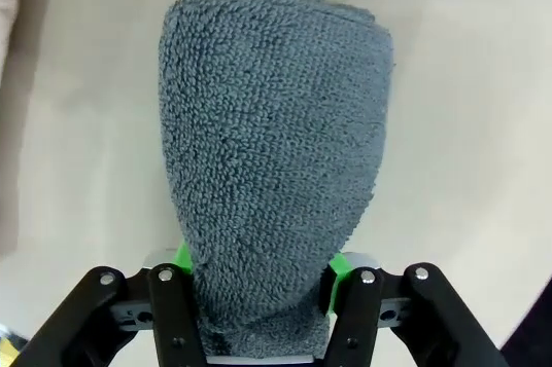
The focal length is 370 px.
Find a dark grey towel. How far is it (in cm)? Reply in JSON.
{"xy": [275, 141], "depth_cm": 9.2}
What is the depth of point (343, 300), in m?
0.104
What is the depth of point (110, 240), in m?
0.212
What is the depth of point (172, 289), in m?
0.094
